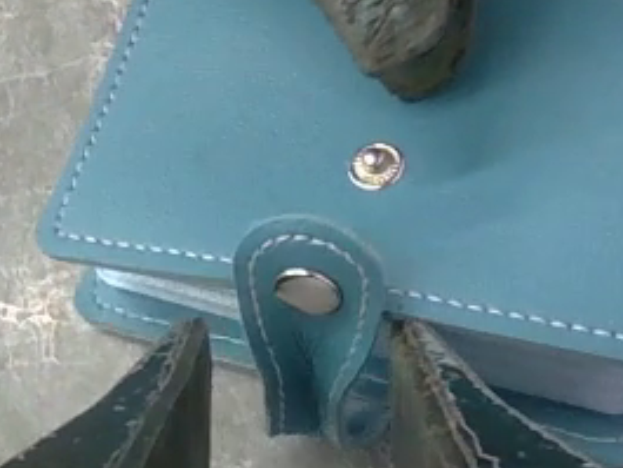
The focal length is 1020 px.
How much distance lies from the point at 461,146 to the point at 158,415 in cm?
7.3

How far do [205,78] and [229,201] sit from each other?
25 mm

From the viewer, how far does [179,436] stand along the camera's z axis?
0.105 metres

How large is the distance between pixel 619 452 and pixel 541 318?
0.114ft

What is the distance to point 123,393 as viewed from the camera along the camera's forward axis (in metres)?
0.111

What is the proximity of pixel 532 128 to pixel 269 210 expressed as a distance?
4.2 cm

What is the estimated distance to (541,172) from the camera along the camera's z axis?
153 mm

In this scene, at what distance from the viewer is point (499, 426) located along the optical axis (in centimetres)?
10.0

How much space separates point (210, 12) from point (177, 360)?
3.01 inches

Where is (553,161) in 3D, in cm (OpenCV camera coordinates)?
(3.6, -1.1, 15.3)

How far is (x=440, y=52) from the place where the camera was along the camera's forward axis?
0.151m

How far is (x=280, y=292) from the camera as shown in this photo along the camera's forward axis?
14.4 cm

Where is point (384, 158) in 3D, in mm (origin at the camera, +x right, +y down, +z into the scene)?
(11, -12, 157)

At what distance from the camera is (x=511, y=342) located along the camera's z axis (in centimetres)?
14.2

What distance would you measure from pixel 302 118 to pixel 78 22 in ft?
0.245

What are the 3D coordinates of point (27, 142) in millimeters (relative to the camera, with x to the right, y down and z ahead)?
(-59, -19, 209)

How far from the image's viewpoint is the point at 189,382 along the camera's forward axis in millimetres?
117

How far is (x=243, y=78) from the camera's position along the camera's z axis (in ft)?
0.553
